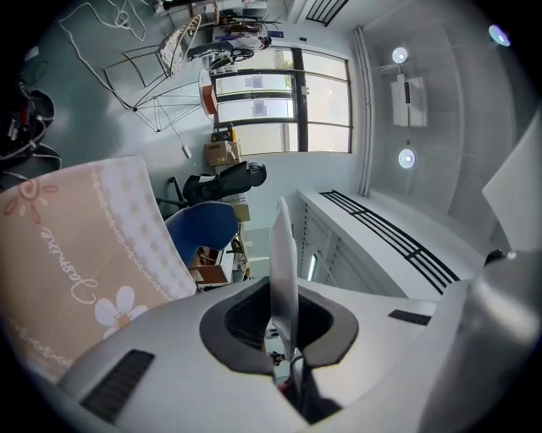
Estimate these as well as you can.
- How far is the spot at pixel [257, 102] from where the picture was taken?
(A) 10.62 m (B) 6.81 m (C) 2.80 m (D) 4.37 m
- C
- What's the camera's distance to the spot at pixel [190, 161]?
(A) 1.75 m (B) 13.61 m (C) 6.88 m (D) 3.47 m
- A
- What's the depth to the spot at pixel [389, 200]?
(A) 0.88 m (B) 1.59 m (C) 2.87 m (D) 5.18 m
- C
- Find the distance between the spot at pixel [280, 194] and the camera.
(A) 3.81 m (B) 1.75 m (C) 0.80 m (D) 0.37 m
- A
